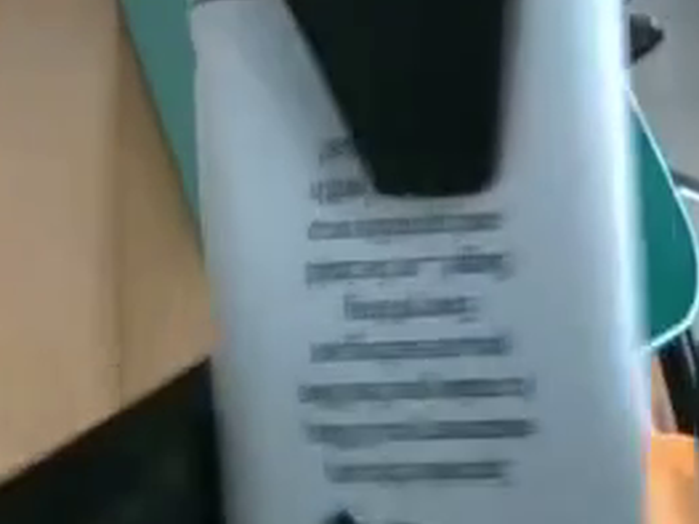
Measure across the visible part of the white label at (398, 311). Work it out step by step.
Physical size ≈ 4.1 cm
Edges: (221, 323), (640, 295)
Apparent size = sqrt((640 - 221)^2 + (323 - 295)^2) = 420 px
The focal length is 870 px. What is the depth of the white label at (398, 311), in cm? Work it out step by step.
Distance from the camera = focal length * physical size / apparent size = 870 * 4.1 / 420 = 8.5 cm
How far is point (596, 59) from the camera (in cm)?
8.1
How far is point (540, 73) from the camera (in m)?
0.080
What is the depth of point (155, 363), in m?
0.333
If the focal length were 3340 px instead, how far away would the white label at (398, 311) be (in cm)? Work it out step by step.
Distance from the camera = focal length * physical size / apparent size = 3340 * 4.1 / 420 = 32.6 cm
